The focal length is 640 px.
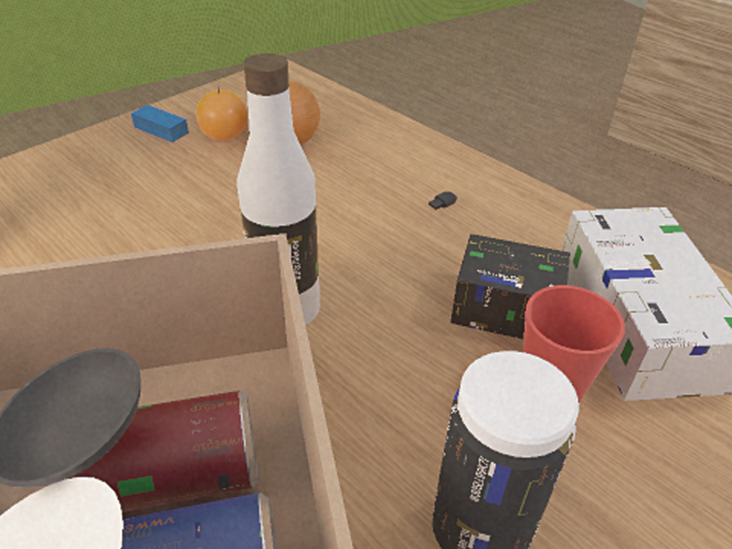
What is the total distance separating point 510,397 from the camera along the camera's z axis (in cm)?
33.3

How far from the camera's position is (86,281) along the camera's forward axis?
1.489ft

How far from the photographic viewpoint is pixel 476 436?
32.8cm

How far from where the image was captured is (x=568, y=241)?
0.612m

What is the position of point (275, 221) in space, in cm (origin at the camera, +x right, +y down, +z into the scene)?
(-6.9, -4.0, 48.6)

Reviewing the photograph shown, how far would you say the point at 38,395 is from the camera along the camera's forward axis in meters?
0.408

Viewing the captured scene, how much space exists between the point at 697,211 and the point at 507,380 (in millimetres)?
2161

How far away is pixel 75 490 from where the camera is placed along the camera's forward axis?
1.112ft

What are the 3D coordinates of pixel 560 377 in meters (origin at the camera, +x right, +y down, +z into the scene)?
(0.103, 0.055, 0.343)

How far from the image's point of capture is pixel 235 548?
0.330 metres

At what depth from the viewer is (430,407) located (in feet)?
1.662

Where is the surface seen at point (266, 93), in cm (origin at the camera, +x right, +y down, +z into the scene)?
(-6.7, -12.2, 43.3)

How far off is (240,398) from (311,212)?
158 mm

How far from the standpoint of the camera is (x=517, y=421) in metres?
0.321
